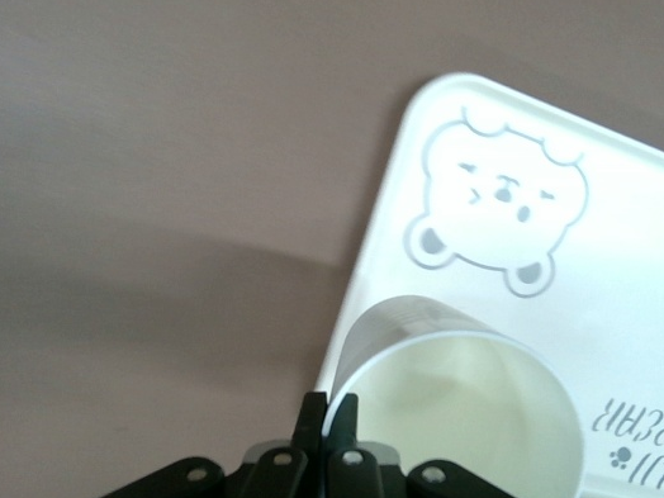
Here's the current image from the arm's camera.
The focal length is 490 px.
Next, the distance between the point at [10, 137] and the point at [488, 256]. [cm] Number only.
24.9
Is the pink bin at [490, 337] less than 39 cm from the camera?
not visible
Distance of the held cup at [464, 420] from the lens? [cm] Number only.
20.8
